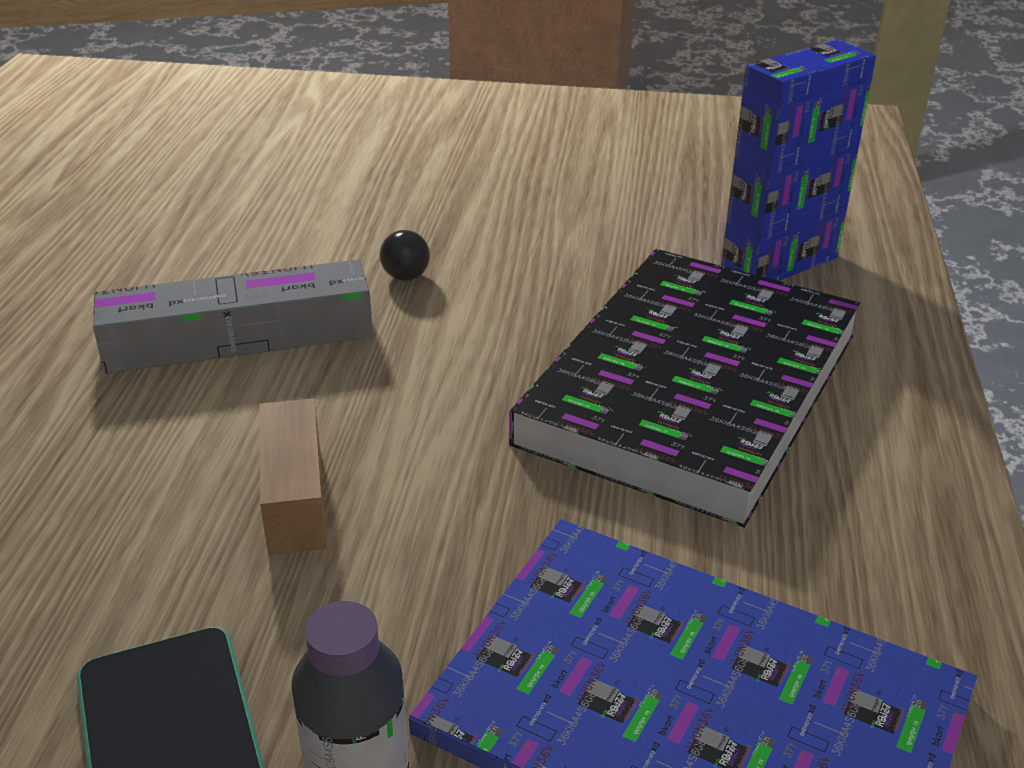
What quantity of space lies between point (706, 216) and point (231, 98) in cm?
50.8

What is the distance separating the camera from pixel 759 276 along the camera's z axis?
87.9cm

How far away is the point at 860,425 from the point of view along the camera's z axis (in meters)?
0.78

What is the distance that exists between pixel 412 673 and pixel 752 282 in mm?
407

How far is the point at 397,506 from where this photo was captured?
71.8 centimetres

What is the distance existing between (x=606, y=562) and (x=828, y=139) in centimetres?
39.2

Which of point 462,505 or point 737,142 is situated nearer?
point 462,505

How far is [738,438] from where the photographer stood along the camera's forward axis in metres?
0.73

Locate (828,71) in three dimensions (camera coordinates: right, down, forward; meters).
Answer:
(0.221, -0.218, 0.838)

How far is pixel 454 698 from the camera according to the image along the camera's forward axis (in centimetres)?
58.6

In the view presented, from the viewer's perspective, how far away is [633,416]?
2.438ft

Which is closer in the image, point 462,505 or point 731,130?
point 462,505

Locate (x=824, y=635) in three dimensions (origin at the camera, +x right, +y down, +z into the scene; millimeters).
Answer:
(161, 130, 620)

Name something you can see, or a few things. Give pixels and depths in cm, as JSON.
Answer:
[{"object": "block", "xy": [291, 477], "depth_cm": 67.9}, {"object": "bottle", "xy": [349, 693], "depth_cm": 50.0}]

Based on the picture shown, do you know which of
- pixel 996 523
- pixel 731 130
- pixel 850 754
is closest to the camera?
pixel 850 754

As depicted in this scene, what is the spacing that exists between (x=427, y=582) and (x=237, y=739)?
0.14 metres

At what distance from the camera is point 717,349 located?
2.633ft

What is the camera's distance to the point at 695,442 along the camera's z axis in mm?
723
